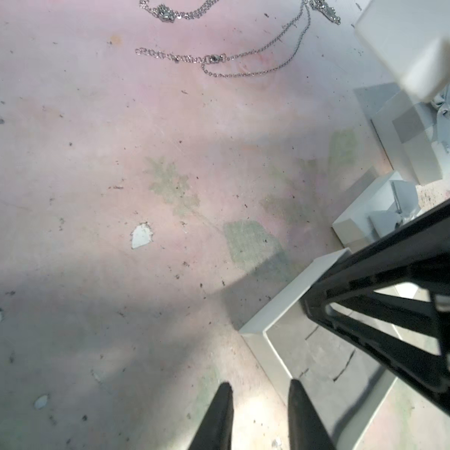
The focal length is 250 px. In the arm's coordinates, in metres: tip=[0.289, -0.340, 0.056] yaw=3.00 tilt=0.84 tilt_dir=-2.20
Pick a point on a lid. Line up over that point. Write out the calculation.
Lid: pixel (356, 224)
Going straight down, the gripper lands at: (224, 365)
Gap right in the picture: about 0.081 m
Gap up in the picture: about 0.076 m
Picture right, in the arm's axes = (cos(yaw), sin(yaw)) = (cos(3.00), sin(3.00)) = (-0.990, 0.141)
Picture up, in the arm's axes = (-sin(yaw), cos(yaw)) = (-0.141, -0.990)
Move = gap right * picture right + gap up * picture up = 0.081 * (-0.990, 0.141) + 0.076 * (-0.141, -0.990) = (-0.091, -0.064) m
Target = tip + move = (0.289, -0.340) + (-0.091, -0.064) = (0.198, -0.404) m
Distance to move = sqrt((-0.091)^2 + (-0.064)^2) = 0.111 m
Lined up already (within 0.02 m)? 0.111 >= 0.02, so no
